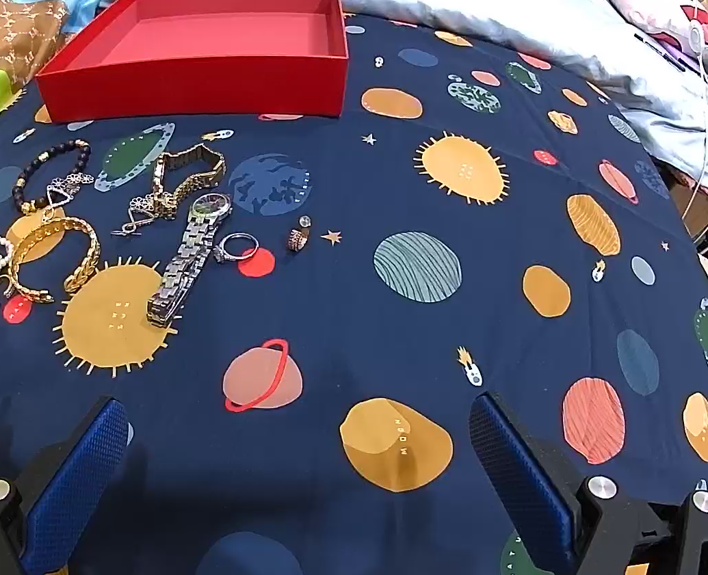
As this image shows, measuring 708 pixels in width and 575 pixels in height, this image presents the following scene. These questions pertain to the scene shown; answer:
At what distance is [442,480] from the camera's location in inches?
6.65

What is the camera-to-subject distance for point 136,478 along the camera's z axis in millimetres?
149

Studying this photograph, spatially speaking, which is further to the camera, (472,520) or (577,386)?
(577,386)

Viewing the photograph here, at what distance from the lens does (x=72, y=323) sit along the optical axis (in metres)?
0.18

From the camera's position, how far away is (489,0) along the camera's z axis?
1.589 ft

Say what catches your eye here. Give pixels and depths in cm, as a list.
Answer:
- empty red tray (195, 87): 26.3 cm
- silver watch (188, 258): 21.0 cm

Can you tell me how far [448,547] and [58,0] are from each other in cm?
60.7

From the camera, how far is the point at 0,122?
0.883 feet

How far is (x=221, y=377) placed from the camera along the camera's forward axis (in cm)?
18.2

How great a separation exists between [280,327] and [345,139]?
0.15 m

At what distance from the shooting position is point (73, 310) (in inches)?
7.32

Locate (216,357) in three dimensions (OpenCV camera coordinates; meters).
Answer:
(-0.063, 0.033, 0.187)

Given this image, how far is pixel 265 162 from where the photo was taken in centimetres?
26.3

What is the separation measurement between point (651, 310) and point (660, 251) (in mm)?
74

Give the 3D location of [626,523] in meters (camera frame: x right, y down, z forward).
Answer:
(0.054, 0.044, 0.059)

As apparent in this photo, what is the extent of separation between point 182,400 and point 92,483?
9.2 centimetres

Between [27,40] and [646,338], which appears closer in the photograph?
[646,338]
